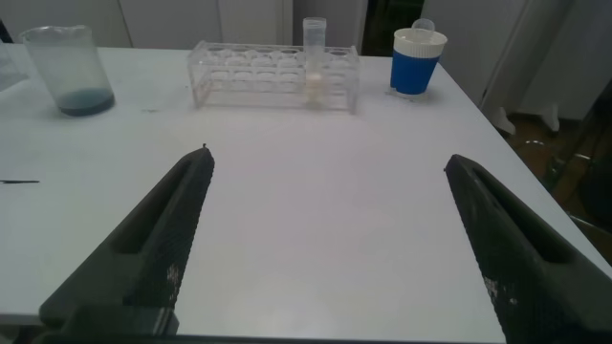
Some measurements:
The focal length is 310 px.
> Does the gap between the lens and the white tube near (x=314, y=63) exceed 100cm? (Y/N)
N
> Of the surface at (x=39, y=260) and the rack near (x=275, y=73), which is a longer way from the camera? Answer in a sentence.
Of the surface at (x=39, y=260) and the rack near (x=275, y=73), the one with the larger depth is the rack near (x=275, y=73).
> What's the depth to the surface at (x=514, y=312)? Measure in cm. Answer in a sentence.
From the viewpoint of this photo, the surface at (x=514, y=312) is 8.0cm away.
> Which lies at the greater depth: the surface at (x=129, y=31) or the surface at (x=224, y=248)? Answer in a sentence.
Of the surface at (x=129, y=31) and the surface at (x=224, y=248), the more remote from the camera is the surface at (x=129, y=31).
